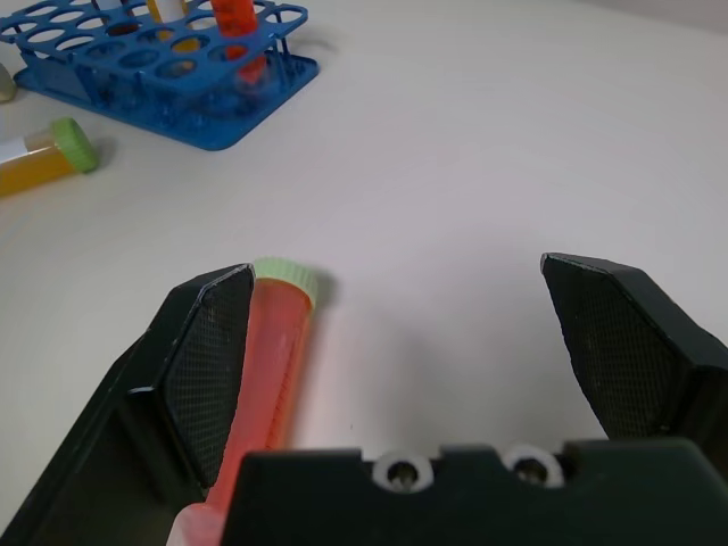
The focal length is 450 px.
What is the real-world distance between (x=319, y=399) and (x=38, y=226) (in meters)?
0.206

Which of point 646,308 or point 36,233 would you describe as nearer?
point 646,308

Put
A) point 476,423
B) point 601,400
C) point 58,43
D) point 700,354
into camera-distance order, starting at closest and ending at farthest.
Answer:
point 700,354, point 601,400, point 476,423, point 58,43

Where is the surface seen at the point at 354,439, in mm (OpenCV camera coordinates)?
(-2, 63, 169)

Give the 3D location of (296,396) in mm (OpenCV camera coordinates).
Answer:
(-25, 50, 181)

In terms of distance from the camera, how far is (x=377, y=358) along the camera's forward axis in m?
0.190

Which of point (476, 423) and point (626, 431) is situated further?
point (476, 423)

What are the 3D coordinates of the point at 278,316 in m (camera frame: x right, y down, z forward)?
(-0.034, 0.019, 0.188)

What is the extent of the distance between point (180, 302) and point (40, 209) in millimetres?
261

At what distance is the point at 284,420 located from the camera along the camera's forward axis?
17.2cm

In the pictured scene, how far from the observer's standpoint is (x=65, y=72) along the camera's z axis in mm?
323

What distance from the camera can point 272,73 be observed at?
33.7 centimetres

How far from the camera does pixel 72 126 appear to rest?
285 mm

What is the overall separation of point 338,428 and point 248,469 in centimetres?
12.8

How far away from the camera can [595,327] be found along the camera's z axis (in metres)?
0.081

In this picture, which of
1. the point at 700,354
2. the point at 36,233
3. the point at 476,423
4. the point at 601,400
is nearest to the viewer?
the point at 700,354

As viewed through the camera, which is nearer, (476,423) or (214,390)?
(214,390)

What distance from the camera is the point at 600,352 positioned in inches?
3.16

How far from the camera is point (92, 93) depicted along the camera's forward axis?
33.0cm

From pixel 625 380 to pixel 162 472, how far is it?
74 mm

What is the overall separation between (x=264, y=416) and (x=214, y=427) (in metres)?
0.096

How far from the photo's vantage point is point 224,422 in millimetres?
79
